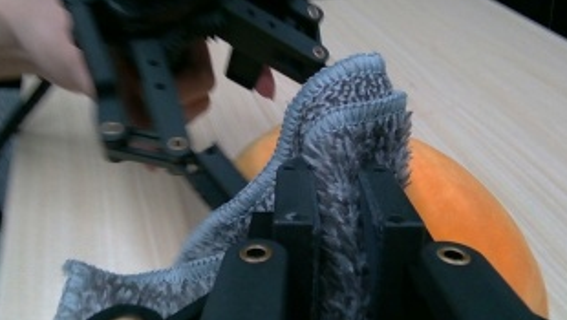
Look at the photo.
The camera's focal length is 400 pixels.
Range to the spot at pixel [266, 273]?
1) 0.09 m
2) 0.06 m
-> 2)
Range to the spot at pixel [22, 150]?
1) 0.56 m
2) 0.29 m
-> 2)
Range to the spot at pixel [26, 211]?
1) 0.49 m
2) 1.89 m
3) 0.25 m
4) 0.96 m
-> 3)
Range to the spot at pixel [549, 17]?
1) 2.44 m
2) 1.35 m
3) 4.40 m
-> 2)
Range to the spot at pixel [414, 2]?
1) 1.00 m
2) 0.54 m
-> 2)
